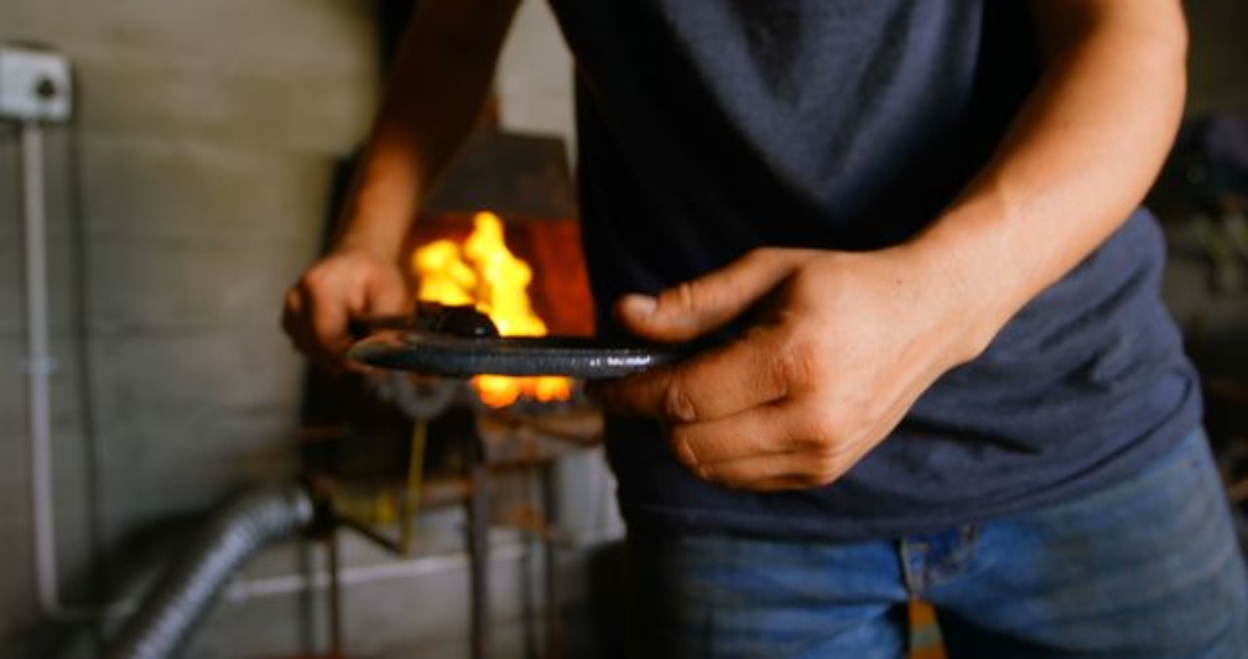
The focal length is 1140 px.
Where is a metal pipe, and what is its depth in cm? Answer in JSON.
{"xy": [39, 383], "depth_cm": 240.6}
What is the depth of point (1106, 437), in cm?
84.2
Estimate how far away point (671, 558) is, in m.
0.923
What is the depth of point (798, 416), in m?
0.592
